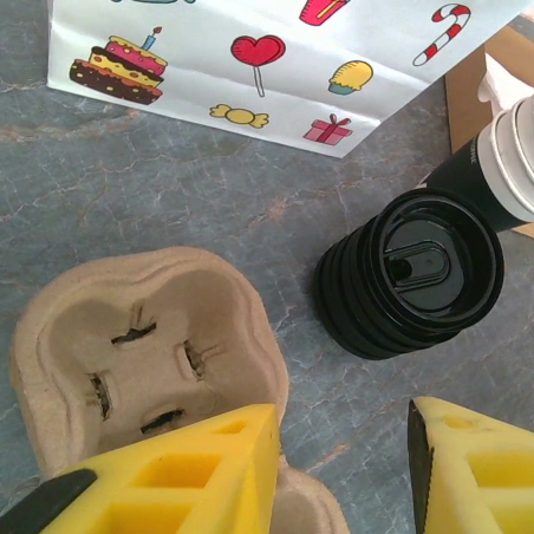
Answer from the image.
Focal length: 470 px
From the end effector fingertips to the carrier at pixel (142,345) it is 174 mm.
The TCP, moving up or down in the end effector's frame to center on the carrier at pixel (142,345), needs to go 73 mm down.
